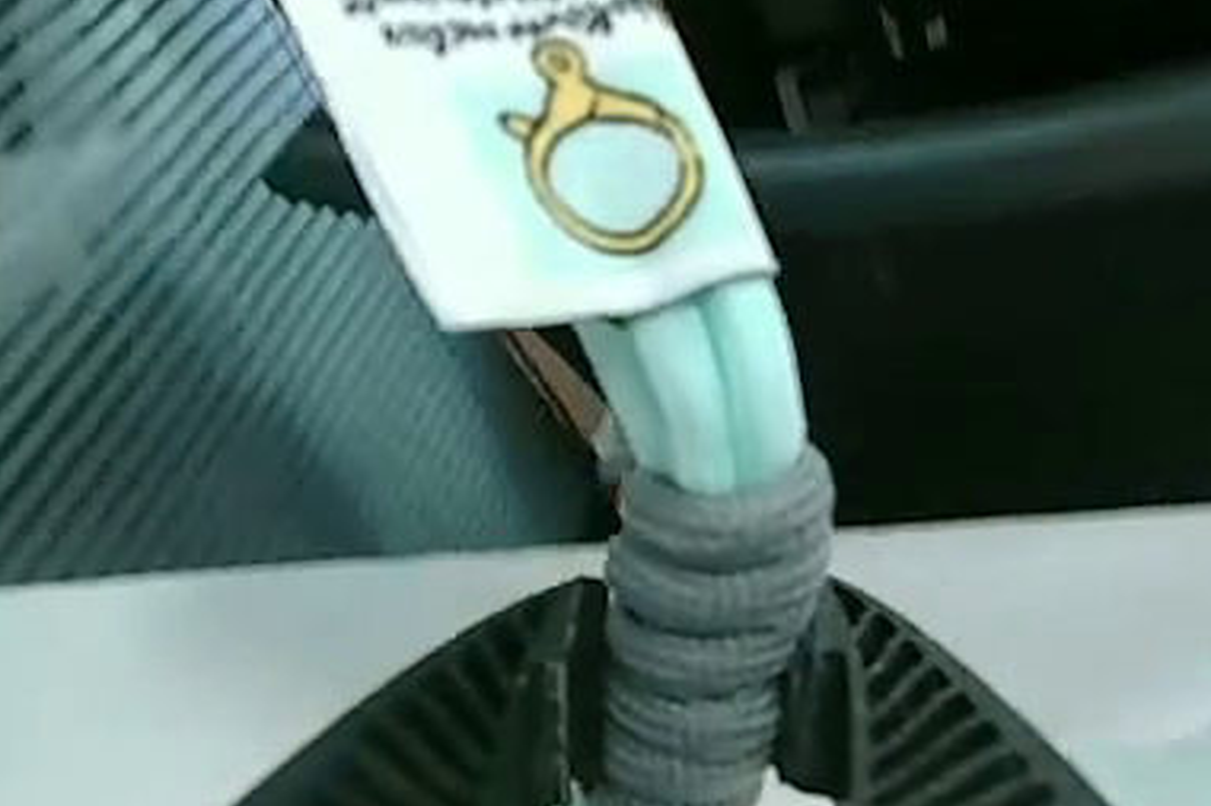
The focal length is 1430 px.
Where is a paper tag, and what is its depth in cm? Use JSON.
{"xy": [514, 97], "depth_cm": 11.2}
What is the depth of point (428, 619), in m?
0.60
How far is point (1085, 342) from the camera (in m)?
0.55
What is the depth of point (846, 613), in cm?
13.3
